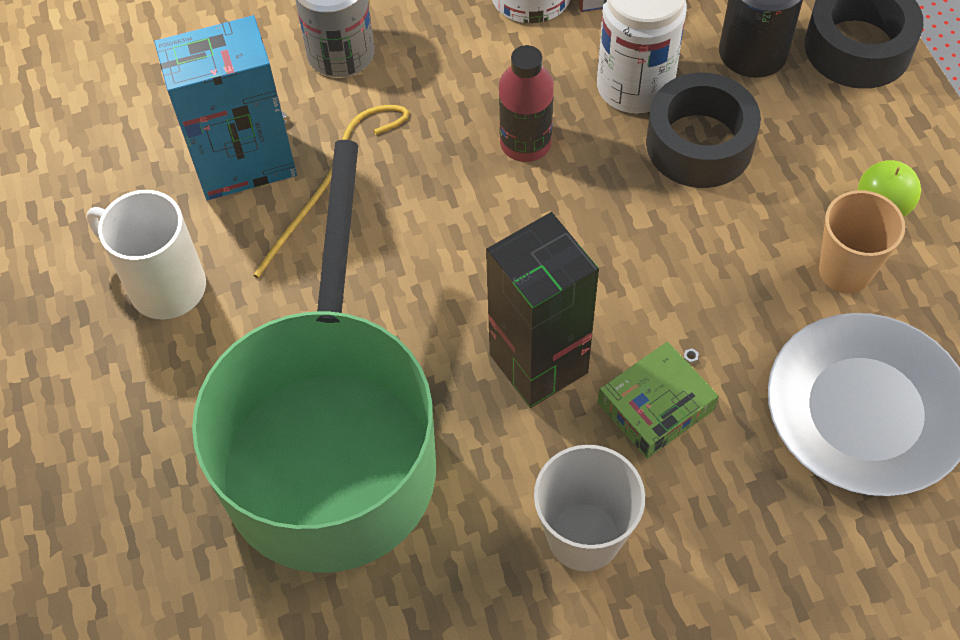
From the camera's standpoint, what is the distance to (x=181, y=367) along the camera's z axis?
125.6cm

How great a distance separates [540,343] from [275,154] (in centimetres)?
37.2

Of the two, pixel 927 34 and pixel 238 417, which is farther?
pixel 927 34

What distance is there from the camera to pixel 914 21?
4.541ft

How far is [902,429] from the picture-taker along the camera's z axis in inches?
47.33

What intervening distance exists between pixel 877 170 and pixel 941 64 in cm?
113.8

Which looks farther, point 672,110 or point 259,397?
point 672,110

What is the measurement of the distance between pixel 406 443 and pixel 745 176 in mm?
450

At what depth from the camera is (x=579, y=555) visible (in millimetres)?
1088

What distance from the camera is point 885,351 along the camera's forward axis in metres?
1.237

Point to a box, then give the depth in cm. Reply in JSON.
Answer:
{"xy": [227, 106], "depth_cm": 124.1}

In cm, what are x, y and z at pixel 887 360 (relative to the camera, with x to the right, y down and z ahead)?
(38.1, 3.8, 123.6)

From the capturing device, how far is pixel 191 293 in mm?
1271

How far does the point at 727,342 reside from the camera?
1.255 metres

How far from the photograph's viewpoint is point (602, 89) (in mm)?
1387

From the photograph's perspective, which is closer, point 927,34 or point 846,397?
point 846,397

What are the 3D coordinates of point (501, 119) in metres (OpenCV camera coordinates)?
(0.022, -0.202, 1.330)

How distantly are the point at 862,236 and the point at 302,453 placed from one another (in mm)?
573
